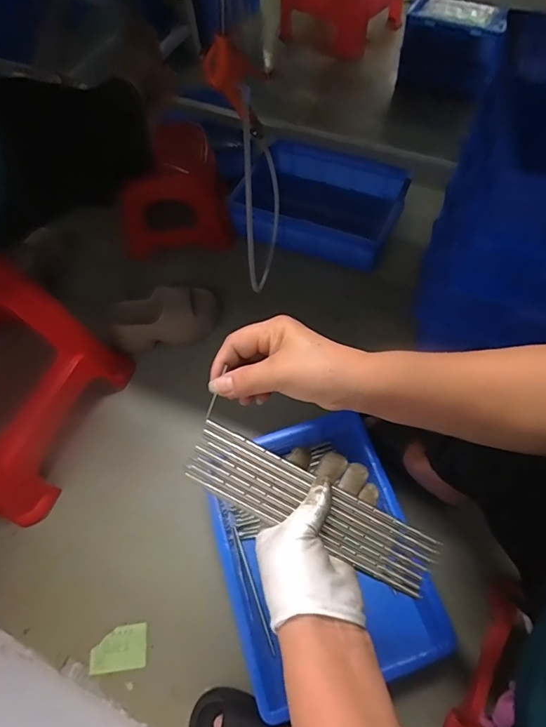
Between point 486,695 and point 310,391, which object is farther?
point 486,695

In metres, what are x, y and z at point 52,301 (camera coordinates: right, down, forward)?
(-0.383, -0.108, 0.757)

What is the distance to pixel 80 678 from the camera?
0.694m

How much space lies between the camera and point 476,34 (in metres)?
1.276

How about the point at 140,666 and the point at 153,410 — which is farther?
the point at 153,410

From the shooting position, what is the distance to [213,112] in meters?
1.089

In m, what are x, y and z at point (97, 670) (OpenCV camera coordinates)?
(-0.285, 0.500, 0.694)

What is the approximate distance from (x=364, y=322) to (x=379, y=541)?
89.2 cm

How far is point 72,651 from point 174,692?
0.185m

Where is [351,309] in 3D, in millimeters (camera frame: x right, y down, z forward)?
(220, -149, 1191)

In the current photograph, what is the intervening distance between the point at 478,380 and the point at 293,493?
0.174 metres

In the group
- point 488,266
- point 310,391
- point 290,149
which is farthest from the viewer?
point 290,149

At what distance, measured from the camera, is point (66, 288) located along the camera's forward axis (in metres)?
1.069

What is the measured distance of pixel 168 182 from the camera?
1.038 meters

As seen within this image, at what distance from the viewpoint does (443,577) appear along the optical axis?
2.462ft

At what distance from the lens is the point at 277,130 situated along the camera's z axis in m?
1.203

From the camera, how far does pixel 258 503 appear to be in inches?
13.53

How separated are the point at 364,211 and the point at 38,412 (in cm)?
96.7

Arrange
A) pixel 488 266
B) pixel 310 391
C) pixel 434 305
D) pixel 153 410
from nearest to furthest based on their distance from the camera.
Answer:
pixel 310 391
pixel 488 266
pixel 434 305
pixel 153 410

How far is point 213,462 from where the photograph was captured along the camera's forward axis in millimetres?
350

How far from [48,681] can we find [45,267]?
867 millimetres

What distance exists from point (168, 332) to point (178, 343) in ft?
0.108

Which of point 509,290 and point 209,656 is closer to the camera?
point 509,290
